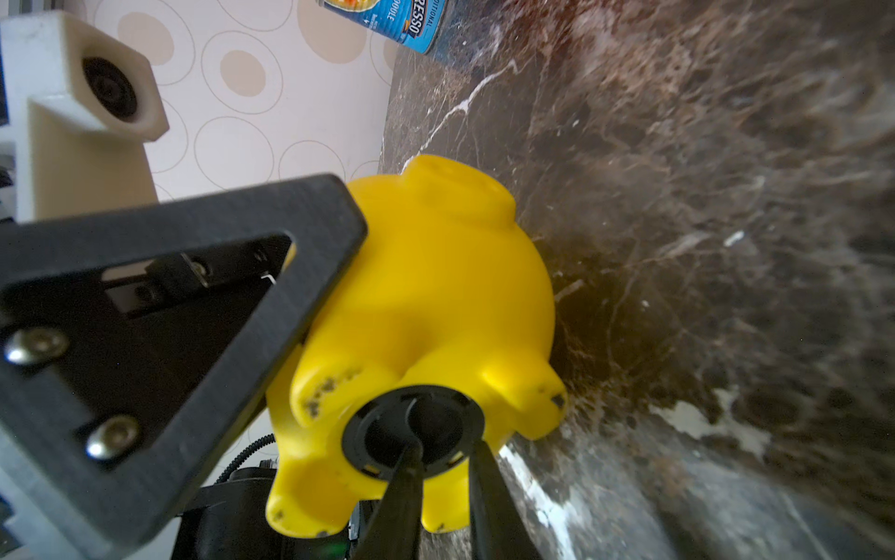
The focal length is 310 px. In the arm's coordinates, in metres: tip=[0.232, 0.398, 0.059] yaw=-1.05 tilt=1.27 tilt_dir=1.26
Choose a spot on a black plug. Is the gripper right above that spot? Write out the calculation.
Black plug: pixel (355, 437)
Spot straight below the gripper: (447, 457)
Offset right in the picture: about 0.004 m
Offset up in the picture: about 0.007 m
Picture right, in the arm's axes = (cos(yaw), sin(yaw)) = (cos(-1.05), sin(-1.05)) = (0.498, -0.867)
Picture up, in the arm's axes = (-sin(yaw), cos(yaw)) = (0.867, 0.498)
Move = offset right * picture right + offset up * picture up = 0.004 * (0.498, -0.867) + 0.007 * (0.867, 0.498) = (0.008, 0.000) m
Target = tip + move = (0.232, 0.398) + (0.008, 0.000) = (0.240, 0.398) m
Distance to move = sqrt(0.008^2 + 0.000^2) = 0.008 m
Lined up (within 0.02 m)? 0.008 < 0.02, so yes
